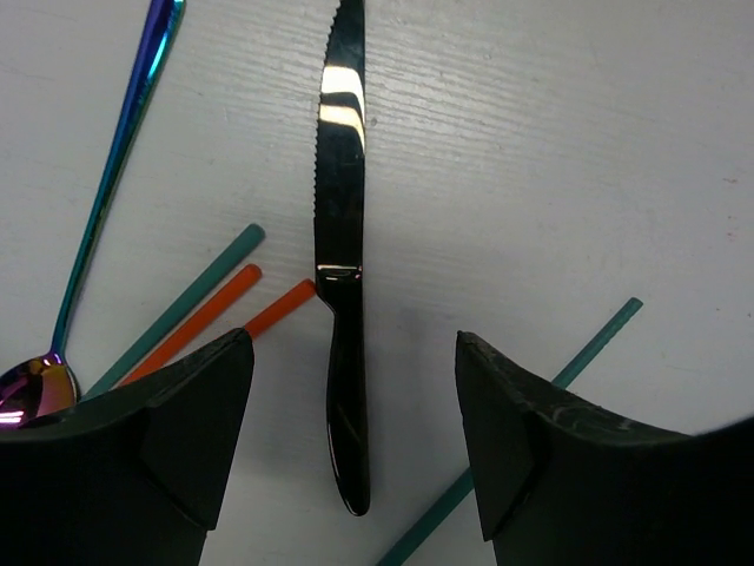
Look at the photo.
Is the teal chopstick at (250, 238) less than 4 cm from where the fingers end? True or false?

false

Which lies nearer to the arm's fingertips, the iridescent spoon or the black knife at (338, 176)?

The black knife sits closer.

